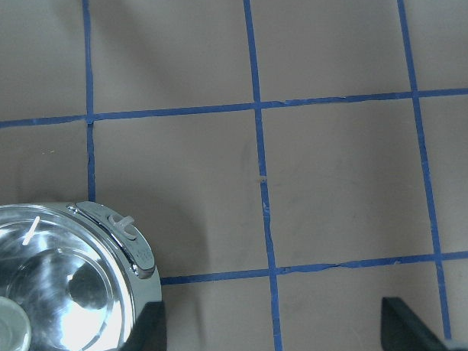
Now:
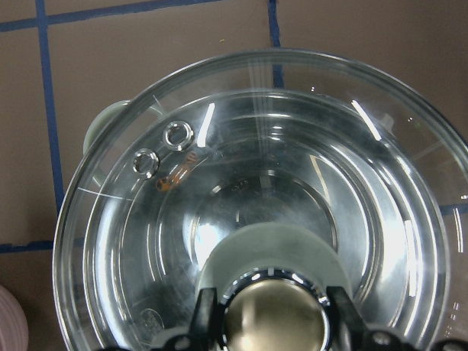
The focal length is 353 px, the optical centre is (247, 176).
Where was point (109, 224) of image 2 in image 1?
out of view
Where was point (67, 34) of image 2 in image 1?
out of view
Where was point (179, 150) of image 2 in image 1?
out of view
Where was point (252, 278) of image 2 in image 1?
out of view
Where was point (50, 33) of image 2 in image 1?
out of view
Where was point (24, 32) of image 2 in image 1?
out of view
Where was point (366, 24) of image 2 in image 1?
[154, 146]
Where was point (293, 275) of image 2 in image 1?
out of view
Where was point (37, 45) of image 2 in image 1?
out of view
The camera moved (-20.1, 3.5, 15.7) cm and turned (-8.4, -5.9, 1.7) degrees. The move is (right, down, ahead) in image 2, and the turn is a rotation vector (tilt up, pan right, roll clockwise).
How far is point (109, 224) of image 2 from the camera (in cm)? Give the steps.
Match in image 1: out of view, so can't triangulate
Estimated depth ≈ 22.2 cm
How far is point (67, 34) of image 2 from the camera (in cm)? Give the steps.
Match in image 1: out of view, so can't triangulate
Estimated depth ≈ 37.0 cm
